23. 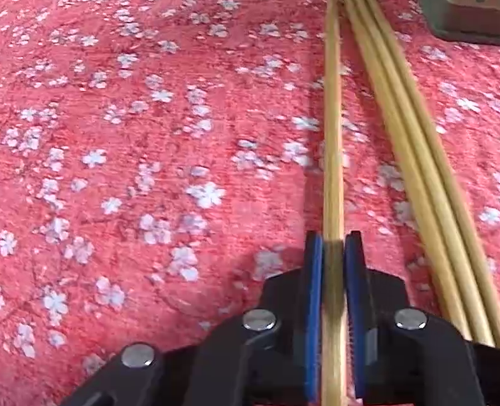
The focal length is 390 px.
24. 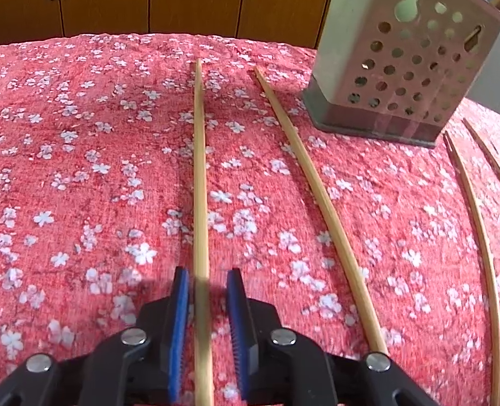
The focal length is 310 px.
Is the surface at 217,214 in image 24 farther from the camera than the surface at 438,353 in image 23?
yes
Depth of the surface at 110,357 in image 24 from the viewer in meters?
0.063m
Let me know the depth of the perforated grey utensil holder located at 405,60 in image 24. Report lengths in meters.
0.175m
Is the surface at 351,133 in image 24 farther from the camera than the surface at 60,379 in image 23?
yes
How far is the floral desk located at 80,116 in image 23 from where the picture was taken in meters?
0.174m
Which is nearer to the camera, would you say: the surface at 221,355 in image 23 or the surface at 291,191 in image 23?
the surface at 221,355 in image 23
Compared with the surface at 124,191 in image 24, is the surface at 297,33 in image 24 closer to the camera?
no
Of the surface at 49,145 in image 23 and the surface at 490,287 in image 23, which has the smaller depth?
the surface at 490,287 in image 23
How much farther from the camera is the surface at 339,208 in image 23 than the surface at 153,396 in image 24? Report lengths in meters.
0.074m
